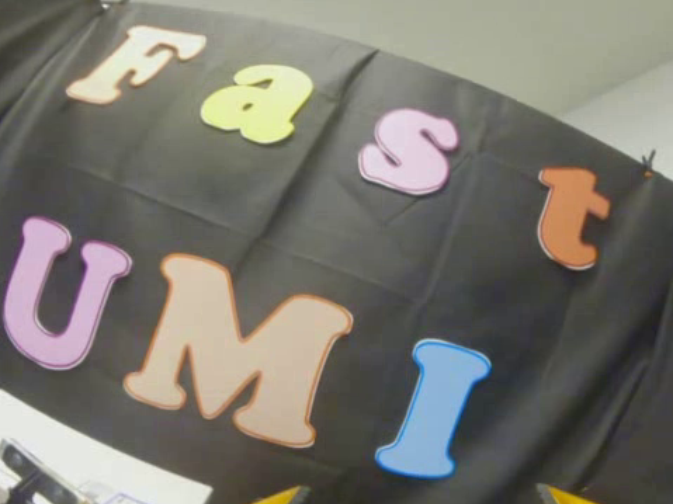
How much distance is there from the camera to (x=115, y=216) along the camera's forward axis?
33.87 inches

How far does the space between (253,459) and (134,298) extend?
0.417m

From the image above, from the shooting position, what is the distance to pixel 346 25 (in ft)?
6.341

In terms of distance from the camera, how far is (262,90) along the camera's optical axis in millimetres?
961

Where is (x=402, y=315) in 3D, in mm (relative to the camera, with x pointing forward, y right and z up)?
(865, 128, -140)

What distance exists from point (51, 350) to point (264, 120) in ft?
2.303

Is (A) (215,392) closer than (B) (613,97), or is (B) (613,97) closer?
(A) (215,392)

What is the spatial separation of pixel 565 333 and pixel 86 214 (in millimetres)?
1071

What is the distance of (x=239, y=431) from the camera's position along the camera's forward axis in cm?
77.5

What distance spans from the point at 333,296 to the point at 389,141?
402mm

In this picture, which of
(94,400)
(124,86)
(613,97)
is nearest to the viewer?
(94,400)

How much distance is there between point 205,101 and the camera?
36.98 inches

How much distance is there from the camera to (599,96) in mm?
1834

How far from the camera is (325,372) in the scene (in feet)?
2.708

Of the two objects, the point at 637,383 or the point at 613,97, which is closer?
the point at 637,383

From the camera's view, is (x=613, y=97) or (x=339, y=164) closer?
(x=339, y=164)

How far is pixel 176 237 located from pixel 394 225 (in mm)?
439

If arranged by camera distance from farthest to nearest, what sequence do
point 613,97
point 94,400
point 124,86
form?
point 613,97 > point 124,86 > point 94,400

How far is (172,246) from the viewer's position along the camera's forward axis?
85.9cm

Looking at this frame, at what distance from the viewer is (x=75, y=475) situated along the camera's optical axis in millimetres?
480

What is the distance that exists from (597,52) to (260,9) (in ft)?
5.158

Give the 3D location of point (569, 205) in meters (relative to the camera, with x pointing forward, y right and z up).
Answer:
(0.905, 0.511, 0.129)

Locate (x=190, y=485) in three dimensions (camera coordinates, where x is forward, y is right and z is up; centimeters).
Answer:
(62.5, -26.1, -41.5)
